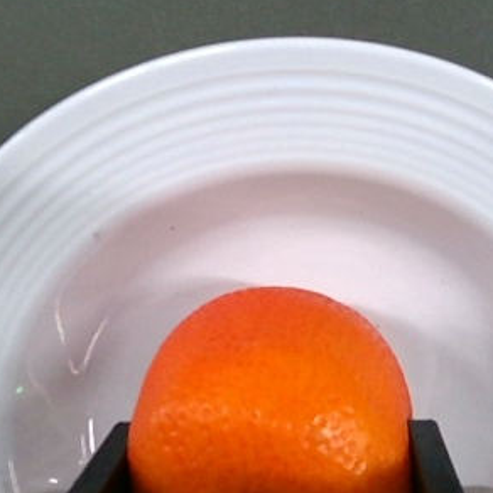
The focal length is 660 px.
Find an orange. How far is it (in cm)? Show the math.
Position in the image: (269, 471)
Opposite edges: (129, 451), (411, 451)
Size in the image = 411 − 129 = 282 px
Physical size ≈ 5.8 cm
Depth = focal length × physical size / size in the image = 660 × 5.8 / 282 = 13.6 cm
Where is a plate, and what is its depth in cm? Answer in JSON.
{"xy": [281, 157], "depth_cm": 16.3}
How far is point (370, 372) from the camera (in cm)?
13.9
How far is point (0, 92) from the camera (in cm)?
18.3
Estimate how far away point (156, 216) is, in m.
0.170
